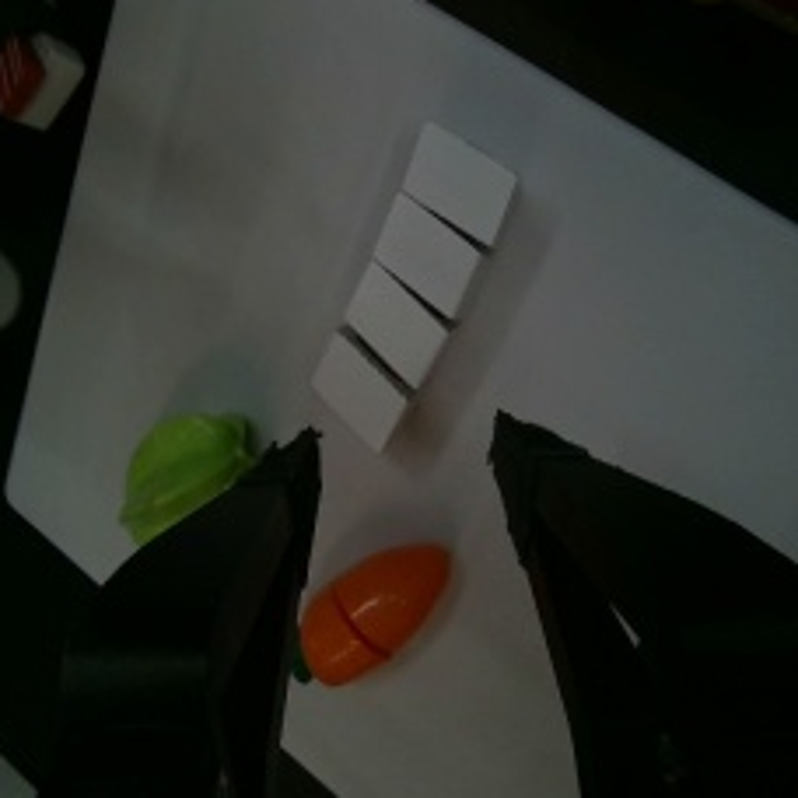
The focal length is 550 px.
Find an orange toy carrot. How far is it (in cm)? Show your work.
Pixel: (379, 610)
Edges: (304, 657), (449, 560)
Size in pixels = √((449 - 304)² + (657 - 560)²) = 174 px
Real size ≈ 7.3 cm
Depth = focal length × real size / size in pixels = 550 × 7.3 / 174 = 23.1 cm
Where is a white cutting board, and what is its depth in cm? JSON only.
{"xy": [670, 323], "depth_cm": 21.5}
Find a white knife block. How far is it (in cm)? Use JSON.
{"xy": [418, 281], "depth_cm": 20.4}
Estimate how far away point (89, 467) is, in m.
0.312
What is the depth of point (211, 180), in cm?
26.7
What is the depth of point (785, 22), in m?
0.193
